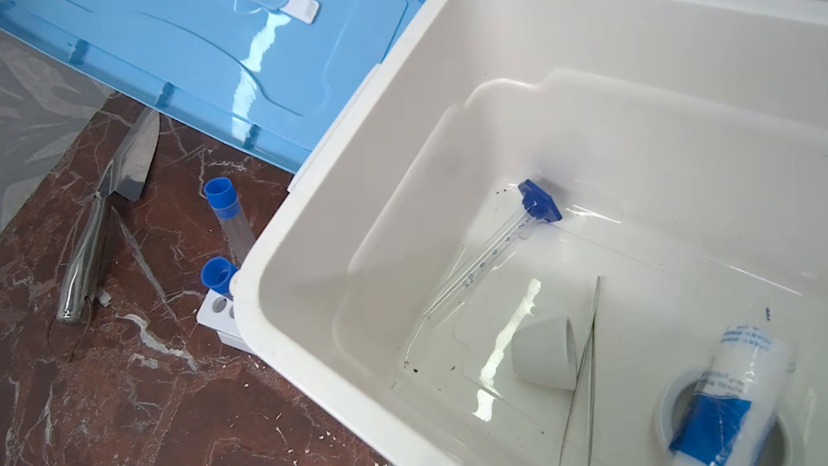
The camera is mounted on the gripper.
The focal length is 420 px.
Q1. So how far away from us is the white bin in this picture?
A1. 0.222 m

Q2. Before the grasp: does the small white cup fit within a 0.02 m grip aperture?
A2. no

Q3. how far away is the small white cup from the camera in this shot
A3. 0.277 m

